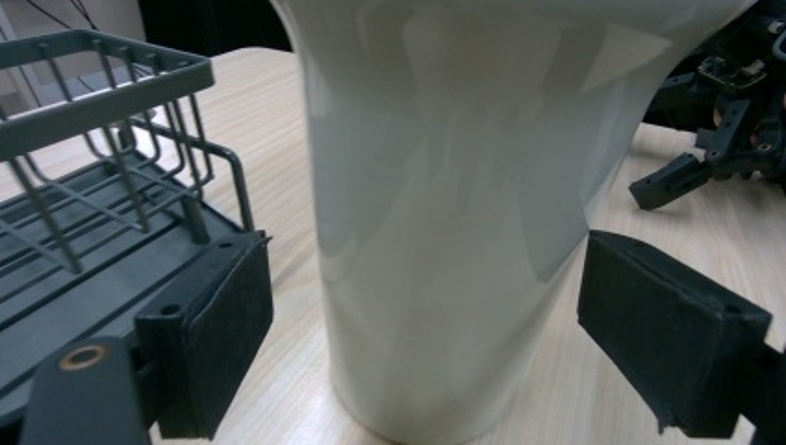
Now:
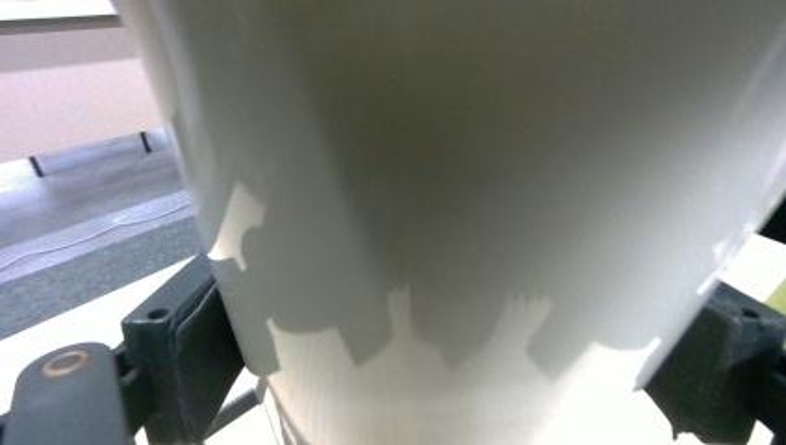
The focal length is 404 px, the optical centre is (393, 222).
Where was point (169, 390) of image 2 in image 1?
on the gripper
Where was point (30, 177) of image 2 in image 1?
out of view
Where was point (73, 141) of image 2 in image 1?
out of view
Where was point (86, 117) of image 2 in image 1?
out of view
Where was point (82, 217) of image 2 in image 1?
out of view
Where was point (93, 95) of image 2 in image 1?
out of view
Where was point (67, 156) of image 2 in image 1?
out of view
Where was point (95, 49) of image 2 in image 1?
out of view
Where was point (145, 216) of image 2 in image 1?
out of view
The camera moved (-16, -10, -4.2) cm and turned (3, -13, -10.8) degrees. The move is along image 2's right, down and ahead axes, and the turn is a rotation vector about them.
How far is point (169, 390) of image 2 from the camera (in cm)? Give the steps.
In image 1: it moves with the camera, so can't triangulate
Estimated depth ≈ 6.4 cm
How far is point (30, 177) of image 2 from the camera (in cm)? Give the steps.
In image 1: out of view, so can't triangulate
Estimated depth ≈ 172.3 cm
